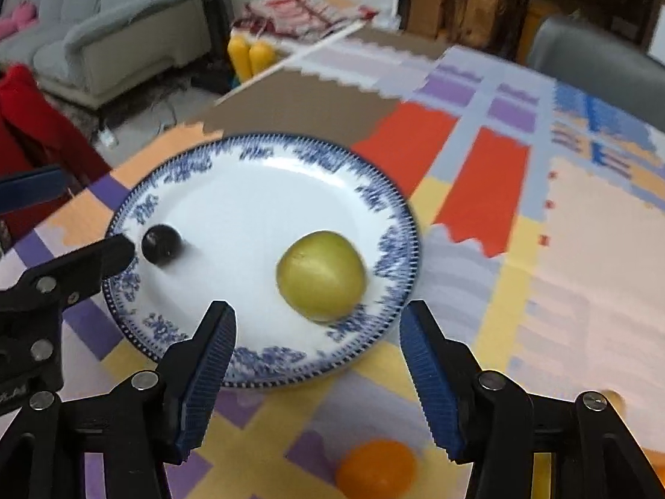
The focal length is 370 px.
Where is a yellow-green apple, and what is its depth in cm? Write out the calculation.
Location: (321, 276)
Edge pixels: (291, 245), (355, 308)
Apparent size = sqrt((355 - 291)^2 + (308 - 245)^2) = 90 px
Real size: about 4.7 cm
Distance = focal length * real size / apparent size = 370 * 4.7 / 90 = 19.3 cm
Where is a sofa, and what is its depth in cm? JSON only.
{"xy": [114, 11], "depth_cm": 135.8}
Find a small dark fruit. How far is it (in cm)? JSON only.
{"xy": [162, 243], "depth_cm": 22.3}
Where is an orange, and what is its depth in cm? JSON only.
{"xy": [376, 472], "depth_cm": 13.0}
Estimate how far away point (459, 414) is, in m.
0.068
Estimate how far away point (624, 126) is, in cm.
41.8
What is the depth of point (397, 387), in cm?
18.4
